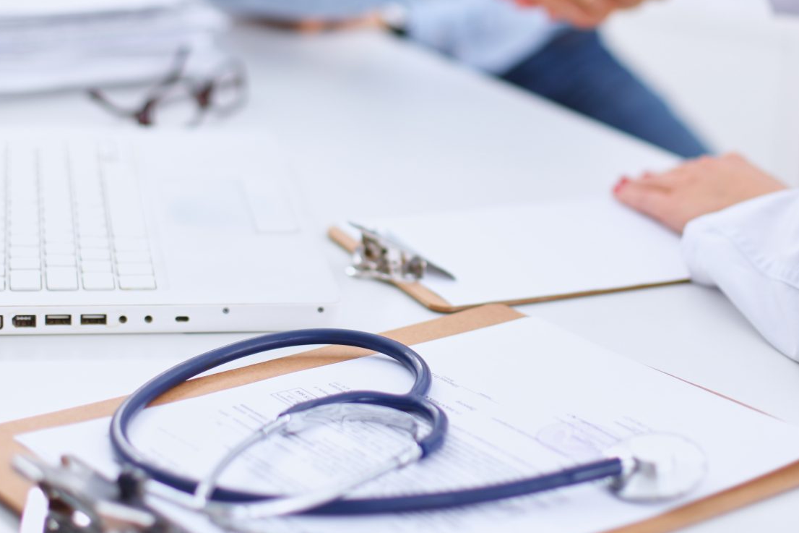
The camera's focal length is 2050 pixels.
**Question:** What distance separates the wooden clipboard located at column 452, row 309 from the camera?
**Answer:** 1110 mm.

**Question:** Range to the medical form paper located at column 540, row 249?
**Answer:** 1203 mm.

